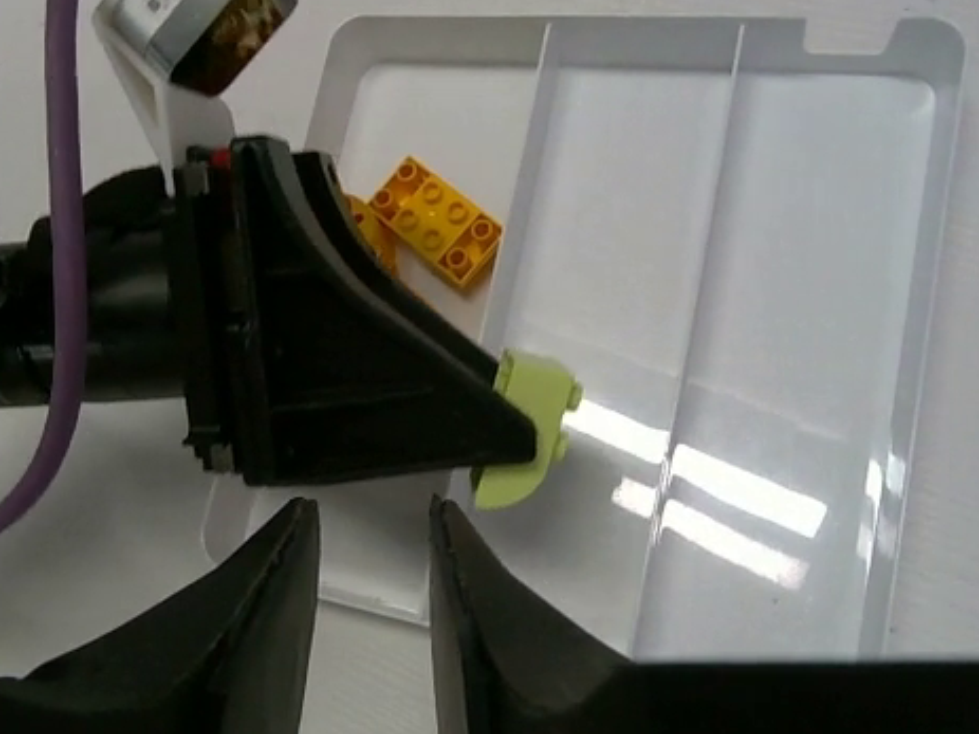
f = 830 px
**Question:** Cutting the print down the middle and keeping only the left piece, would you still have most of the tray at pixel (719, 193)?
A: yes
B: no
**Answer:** B

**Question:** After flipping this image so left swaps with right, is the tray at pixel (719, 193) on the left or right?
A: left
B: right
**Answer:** A

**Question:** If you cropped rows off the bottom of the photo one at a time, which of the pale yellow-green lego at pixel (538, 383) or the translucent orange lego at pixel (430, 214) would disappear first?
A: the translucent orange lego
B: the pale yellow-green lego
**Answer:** B

